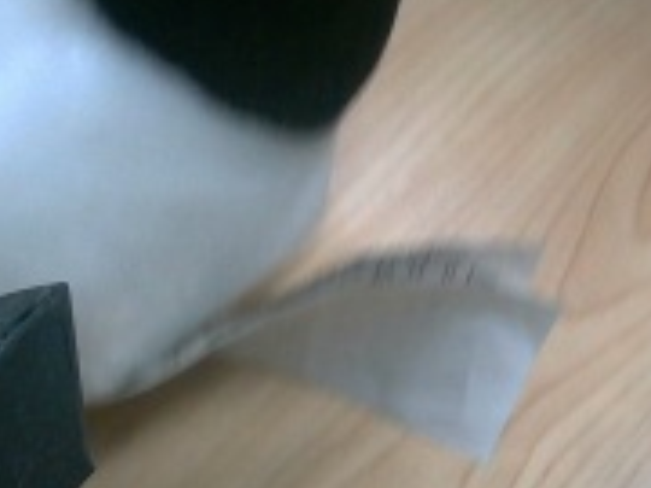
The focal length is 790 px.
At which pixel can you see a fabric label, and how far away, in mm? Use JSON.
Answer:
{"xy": [399, 337], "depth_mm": 138}

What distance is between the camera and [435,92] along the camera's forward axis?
19.2 centimetres

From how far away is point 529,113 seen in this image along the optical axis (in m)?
0.187

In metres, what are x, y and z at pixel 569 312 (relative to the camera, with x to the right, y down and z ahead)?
(0.050, 0.014, 0.155)

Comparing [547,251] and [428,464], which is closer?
[428,464]

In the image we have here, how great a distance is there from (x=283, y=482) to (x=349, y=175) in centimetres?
7.1

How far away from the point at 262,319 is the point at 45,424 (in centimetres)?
6.1

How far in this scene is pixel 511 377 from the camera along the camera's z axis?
5.25 inches

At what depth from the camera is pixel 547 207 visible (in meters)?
0.170

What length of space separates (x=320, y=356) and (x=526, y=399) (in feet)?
0.131

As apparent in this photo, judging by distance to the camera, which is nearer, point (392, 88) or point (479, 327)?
point (479, 327)

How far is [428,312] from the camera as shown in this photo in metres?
0.132

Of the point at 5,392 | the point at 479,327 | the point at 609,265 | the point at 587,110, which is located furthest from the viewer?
the point at 587,110

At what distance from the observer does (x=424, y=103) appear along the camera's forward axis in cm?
19.0

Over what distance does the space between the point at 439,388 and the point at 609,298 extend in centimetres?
4.4

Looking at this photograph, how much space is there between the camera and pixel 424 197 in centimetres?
17.3

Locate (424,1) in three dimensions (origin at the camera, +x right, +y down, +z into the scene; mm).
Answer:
(27, -64, 211)

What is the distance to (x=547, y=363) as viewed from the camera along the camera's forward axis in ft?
0.488
